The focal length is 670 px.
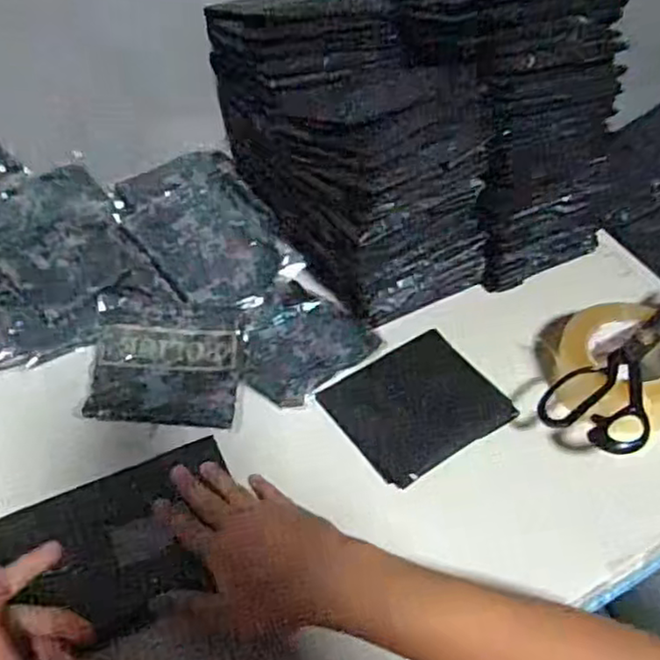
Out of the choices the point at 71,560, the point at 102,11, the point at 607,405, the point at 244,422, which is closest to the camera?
the point at 71,560

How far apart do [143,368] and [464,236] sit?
0.322 metres

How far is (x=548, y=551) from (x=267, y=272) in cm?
38.0

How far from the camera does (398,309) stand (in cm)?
66.0

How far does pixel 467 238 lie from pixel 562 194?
106 mm

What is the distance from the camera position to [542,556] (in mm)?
536

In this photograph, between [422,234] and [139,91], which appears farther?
[139,91]

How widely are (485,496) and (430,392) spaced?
0.107 metres

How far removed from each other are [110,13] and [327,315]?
13.06 inches

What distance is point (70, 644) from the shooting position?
17.35 inches

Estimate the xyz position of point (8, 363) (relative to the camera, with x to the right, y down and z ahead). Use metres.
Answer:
(-0.285, 0.034, 0.641)

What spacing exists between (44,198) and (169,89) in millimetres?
162

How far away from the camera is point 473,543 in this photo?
0.559m

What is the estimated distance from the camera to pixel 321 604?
434 millimetres

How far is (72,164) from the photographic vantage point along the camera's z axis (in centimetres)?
71.4

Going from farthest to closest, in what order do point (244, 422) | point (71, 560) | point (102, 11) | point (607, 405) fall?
point (102, 11) > point (244, 422) > point (607, 405) > point (71, 560)

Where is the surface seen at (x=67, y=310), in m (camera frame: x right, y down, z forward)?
(-0.236, -0.014, 0.650)

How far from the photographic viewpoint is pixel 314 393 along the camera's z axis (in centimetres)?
61.7

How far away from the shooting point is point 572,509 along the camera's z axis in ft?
1.773

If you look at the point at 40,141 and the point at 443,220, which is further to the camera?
the point at 40,141

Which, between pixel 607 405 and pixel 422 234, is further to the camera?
pixel 422 234

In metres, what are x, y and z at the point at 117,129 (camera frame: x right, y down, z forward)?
(-0.205, -0.193, 0.718)

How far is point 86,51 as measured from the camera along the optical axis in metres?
0.681
